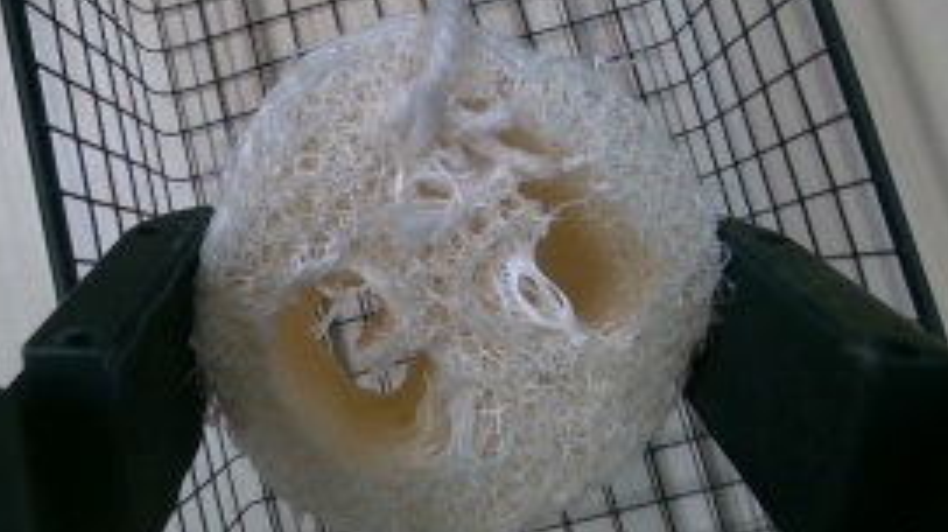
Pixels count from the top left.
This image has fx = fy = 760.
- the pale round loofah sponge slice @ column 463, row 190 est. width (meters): 0.049
